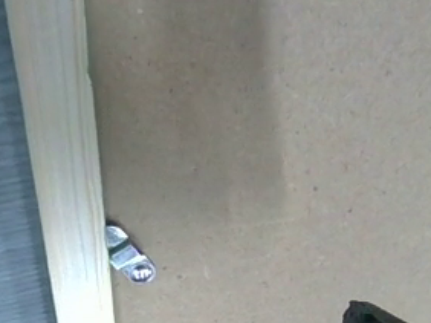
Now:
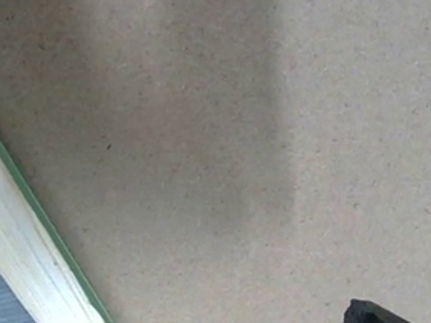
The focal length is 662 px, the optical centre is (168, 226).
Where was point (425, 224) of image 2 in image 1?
[409, 207]
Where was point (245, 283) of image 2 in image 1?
[231, 265]
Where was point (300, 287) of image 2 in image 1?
[285, 269]
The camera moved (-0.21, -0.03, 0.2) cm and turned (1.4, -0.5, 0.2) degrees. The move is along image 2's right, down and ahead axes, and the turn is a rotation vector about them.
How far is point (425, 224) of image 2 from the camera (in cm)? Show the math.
Match in image 1: (409, 207)
Lens distortion: small
Without the rotation = (409, 207) rotated by (-1.4, 0.5, -0.2) degrees = (415, 222)
Shift in x = 415 - 425 = -10 px
Pixels from centre = 415 - 168 = 247 px
Depth = (focal length × move right - pixels from centre × move ahead) / shift = (662 × (-0.21) - 247 × 0.2) / (-10) = (-139.02 - 49.4) / (-10) = -188.42 / (-10) = 18.8 cm
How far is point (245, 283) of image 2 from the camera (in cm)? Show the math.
Match in image 1: (231, 265)
Lens distortion: small
Without the rotation = (231, 265) rotated by (-1.4, 0.5, -0.2) degrees = (237, 281)
Shift in x = 237 - 245 = -8 px, too small to triangulate
Depth by eye ≈ 19.6 cm
